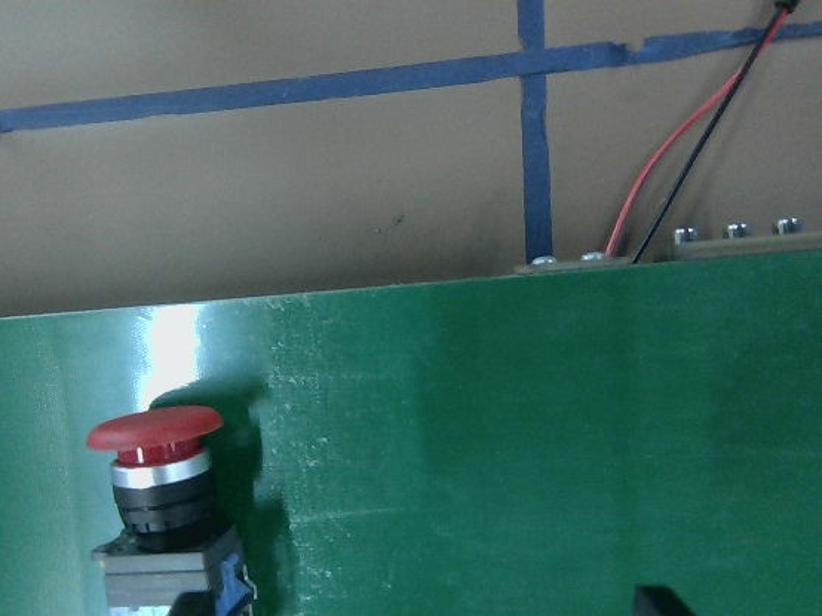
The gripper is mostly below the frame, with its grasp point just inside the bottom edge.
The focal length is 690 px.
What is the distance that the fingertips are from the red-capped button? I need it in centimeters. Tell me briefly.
It measures 9.5cm.
